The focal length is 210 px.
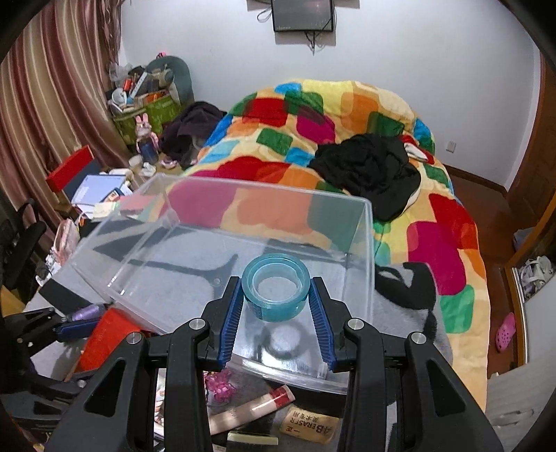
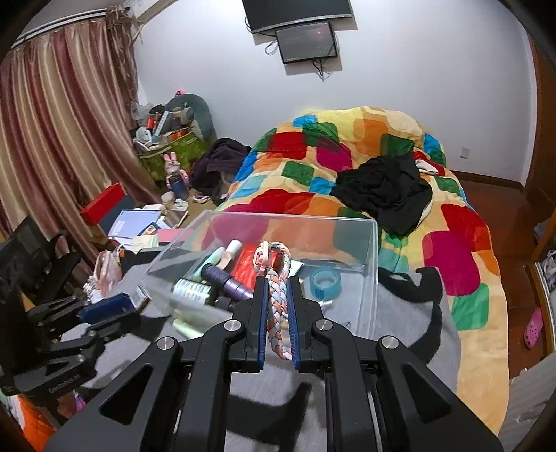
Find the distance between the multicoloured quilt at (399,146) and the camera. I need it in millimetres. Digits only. 660
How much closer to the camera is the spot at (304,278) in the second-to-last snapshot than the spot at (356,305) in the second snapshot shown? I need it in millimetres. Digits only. 115
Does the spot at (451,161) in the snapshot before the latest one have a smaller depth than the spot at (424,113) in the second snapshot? no
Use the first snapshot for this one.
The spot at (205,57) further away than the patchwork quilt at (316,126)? yes
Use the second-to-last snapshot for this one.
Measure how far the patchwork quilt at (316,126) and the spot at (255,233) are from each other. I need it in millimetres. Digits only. 551
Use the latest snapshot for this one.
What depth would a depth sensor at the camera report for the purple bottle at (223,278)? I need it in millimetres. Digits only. 259
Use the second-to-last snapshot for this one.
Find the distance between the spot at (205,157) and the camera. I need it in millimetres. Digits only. 613
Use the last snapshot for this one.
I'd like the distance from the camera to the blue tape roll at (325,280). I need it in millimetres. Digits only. 248
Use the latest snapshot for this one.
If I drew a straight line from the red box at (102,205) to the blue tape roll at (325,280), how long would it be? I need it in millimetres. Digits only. 1166
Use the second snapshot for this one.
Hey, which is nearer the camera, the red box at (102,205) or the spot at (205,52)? red box at (102,205)
